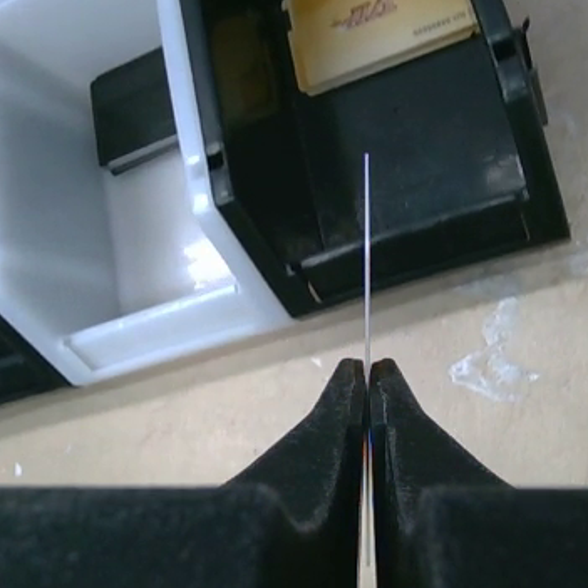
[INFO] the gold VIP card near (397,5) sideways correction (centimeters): right by 1.3
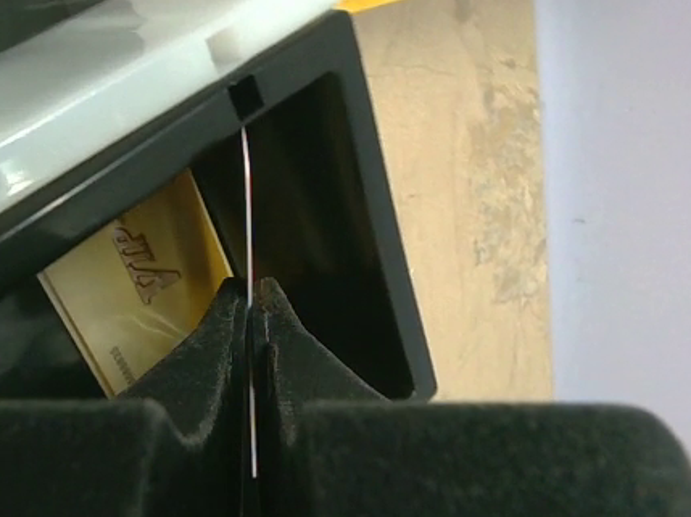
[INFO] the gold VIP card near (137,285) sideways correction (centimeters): left by 3.5
